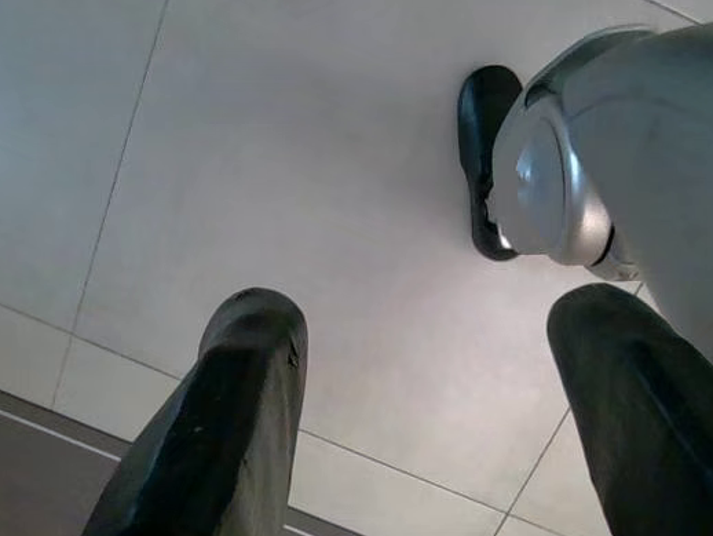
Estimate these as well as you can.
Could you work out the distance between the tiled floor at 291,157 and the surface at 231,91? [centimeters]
9.2 cm

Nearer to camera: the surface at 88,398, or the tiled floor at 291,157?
the tiled floor at 291,157

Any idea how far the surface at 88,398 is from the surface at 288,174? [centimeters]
39.1 cm

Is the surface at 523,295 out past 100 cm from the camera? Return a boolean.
false

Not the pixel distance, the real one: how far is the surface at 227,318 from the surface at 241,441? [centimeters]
3.2 cm

